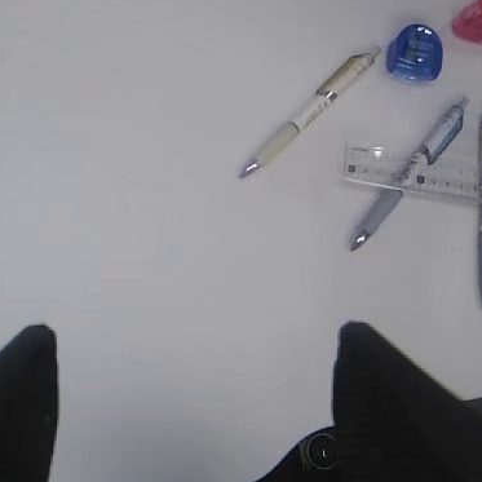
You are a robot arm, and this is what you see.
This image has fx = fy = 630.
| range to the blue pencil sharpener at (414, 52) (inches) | 18.5 |
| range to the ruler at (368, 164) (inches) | 18.0 |
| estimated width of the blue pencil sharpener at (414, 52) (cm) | 3.9 |
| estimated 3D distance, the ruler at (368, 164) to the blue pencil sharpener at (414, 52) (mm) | 92 |
